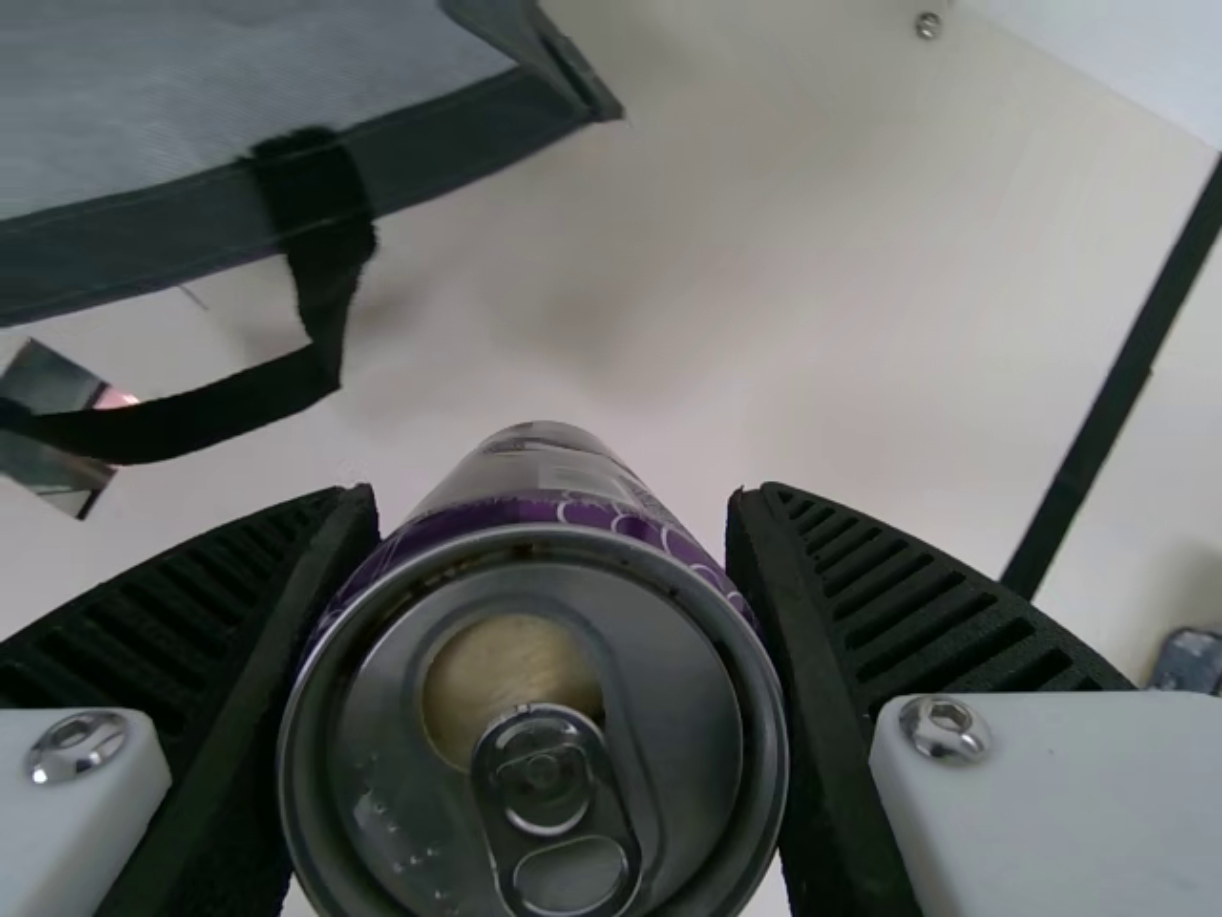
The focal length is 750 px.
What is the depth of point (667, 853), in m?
0.083
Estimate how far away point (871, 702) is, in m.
0.073
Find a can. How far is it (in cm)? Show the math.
Location: (531, 726)
Edges: (302, 669), (772, 669)
Apparent span = 772 - 302 = 470 px
True span ≈ 5.0 cm
Distance from the camera = focal length × true span / apparent span = 750 × 5.0 / 470 = 8.0 cm
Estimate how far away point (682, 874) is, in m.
0.083
